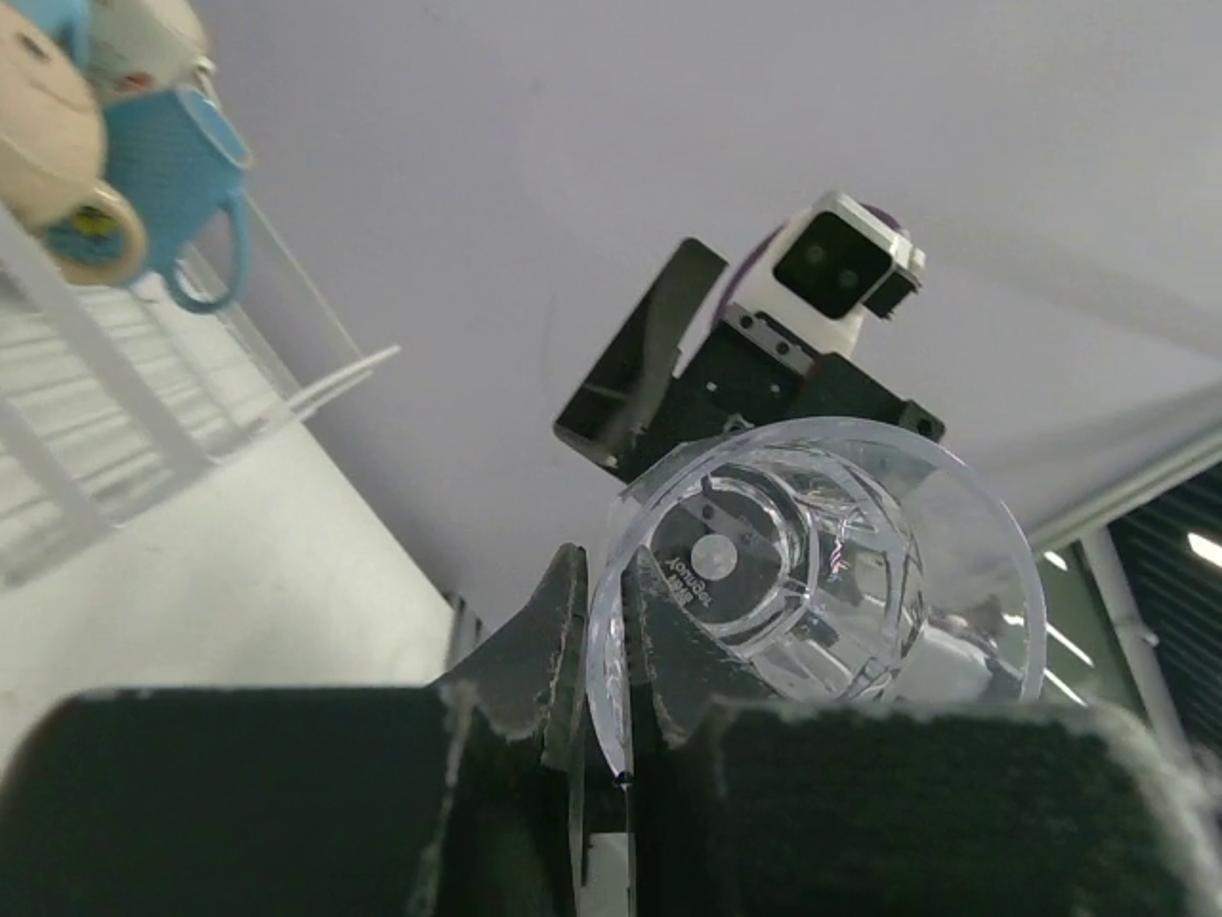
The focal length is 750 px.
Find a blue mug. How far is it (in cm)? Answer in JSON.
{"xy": [176, 153], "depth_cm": 39.1}
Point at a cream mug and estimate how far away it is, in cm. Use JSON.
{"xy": [146, 42], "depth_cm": 41.7}
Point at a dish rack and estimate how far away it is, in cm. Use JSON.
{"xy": [134, 396], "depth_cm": 29.7}
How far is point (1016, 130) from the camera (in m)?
0.658
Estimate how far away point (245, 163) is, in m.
0.424
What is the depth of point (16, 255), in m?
0.279
